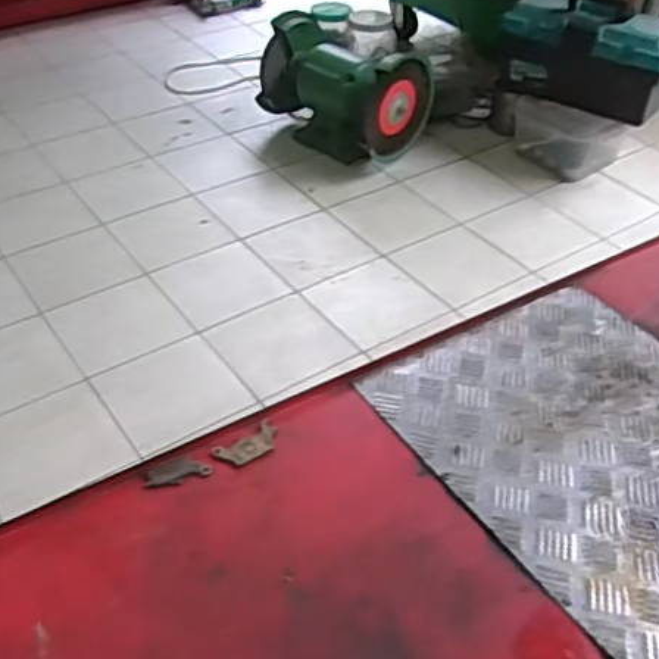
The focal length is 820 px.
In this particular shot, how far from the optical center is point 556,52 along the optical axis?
163.6 centimetres

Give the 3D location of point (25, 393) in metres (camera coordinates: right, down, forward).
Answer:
(-0.471, 0.099, 1.275)

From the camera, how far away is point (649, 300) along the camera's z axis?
46.07 inches

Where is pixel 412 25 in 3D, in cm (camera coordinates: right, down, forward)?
(23.0, -84.3, 227.0)

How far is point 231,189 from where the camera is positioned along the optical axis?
1.70 m

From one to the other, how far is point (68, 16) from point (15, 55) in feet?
0.92

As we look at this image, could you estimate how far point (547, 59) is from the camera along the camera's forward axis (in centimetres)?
166.2

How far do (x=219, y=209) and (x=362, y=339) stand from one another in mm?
447

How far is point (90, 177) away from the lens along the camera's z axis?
172.8 centimetres

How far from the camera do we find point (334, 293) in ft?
4.79

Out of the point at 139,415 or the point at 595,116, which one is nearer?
the point at 139,415

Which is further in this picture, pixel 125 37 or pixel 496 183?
pixel 125 37

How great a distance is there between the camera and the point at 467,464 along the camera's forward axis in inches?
37.26

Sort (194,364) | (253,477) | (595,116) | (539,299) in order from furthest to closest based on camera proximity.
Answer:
(595,116) → (194,364) → (539,299) → (253,477)

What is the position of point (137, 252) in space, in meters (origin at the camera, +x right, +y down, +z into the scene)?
(-0.357, -0.144, 1.526)

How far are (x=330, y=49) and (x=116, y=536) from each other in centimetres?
127.2

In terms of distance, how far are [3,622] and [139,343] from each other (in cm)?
62.9

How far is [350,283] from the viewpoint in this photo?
148.8cm

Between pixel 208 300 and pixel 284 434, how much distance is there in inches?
20.72

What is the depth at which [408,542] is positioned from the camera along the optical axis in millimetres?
860

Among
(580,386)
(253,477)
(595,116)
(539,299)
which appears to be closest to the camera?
(253,477)

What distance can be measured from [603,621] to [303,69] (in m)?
1.34

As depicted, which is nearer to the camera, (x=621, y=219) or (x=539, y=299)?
(x=539, y=299)
